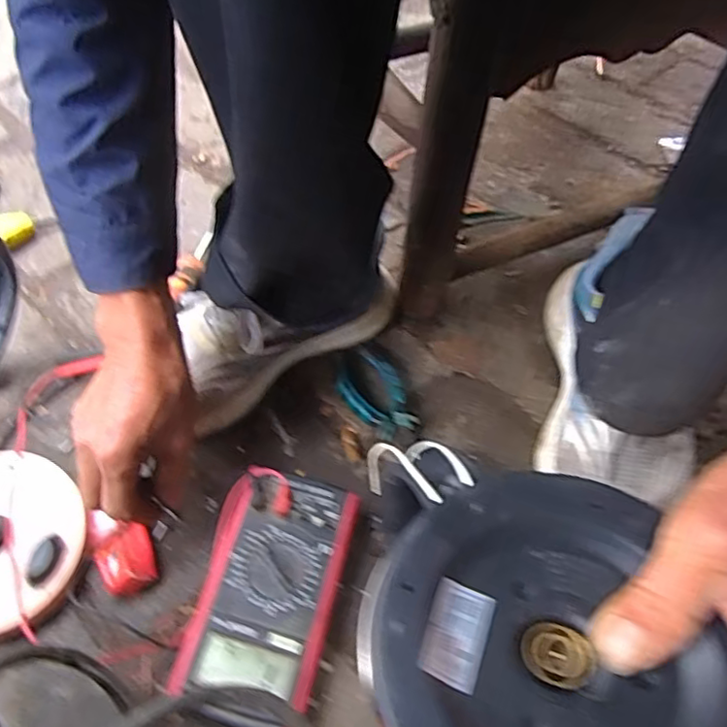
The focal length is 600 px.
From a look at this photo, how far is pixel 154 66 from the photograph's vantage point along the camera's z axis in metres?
0.37

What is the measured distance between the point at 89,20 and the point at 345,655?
1.404 feet

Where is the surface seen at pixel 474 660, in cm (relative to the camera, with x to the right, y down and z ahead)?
(4.4, 12.1, 24.6)

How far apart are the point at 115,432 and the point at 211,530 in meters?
0.13

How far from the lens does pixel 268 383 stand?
20.81 inches

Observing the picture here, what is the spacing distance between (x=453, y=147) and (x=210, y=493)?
332mm

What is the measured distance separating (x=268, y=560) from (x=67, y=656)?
0.15 meters

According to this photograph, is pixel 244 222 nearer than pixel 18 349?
Yes

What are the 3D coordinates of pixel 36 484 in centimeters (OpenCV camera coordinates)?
(-26.4, 9.8, 44.7)

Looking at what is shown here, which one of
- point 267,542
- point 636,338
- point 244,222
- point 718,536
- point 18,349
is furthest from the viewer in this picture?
point 18,349

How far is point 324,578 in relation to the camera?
1.379 feet

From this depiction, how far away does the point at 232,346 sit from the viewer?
48.4 centimetres

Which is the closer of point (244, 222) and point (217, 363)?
point (244, 222)

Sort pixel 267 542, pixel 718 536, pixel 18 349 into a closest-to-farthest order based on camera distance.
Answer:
pixel 718 536 → pixel 267 542 → pixel 18 349

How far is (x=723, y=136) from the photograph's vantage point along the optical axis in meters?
0.31

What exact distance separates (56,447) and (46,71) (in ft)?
0.99

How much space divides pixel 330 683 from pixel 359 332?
297mm

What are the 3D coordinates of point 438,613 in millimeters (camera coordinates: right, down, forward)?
(30, 105, 252)

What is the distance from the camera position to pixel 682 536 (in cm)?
24.4

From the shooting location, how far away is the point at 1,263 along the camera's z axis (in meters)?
0.47

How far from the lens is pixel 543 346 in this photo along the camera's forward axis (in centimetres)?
60.8

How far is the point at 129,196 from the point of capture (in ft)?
1.19
